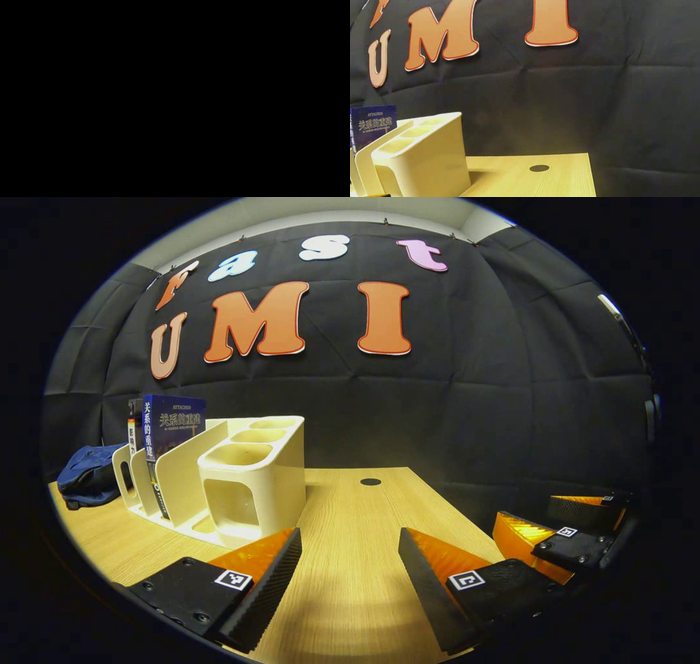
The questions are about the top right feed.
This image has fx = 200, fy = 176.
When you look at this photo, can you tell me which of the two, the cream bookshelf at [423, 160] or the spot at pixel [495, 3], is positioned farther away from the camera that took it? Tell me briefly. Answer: The spot at pixel [495, 3] lies farther out.
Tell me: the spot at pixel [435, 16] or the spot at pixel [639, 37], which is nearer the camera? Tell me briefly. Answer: Closer: the spot at pixel [639, 37]
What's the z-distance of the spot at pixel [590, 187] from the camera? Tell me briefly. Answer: Depth: 35.3 cm.
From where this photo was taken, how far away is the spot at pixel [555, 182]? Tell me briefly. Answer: 41.0 cm or so.
